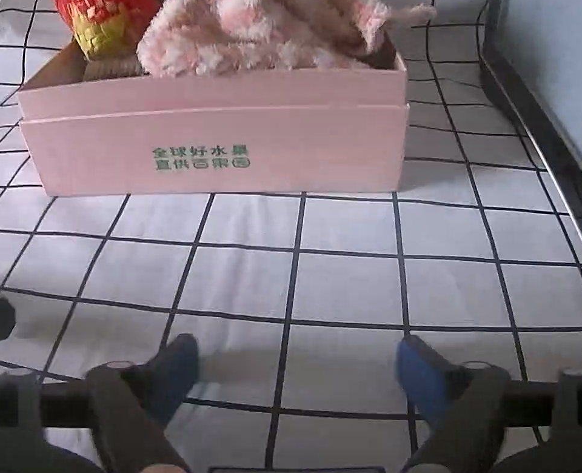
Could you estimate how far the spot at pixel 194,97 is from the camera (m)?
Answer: 0.198 m
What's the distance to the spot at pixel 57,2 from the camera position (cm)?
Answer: 21.2 cm
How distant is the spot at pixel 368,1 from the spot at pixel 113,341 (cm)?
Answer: 18.9 cm
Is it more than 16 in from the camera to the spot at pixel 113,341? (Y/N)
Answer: N
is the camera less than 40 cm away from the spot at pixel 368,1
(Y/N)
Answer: Y
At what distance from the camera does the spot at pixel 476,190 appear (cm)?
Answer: 23.9 cm
